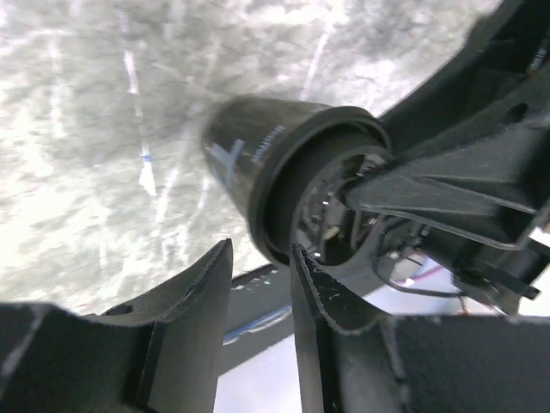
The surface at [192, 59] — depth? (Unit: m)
0.195
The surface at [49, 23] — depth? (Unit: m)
0.152
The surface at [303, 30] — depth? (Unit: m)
0.227
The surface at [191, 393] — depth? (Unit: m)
0.084
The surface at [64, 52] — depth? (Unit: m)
0.160
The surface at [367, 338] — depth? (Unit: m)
0.042
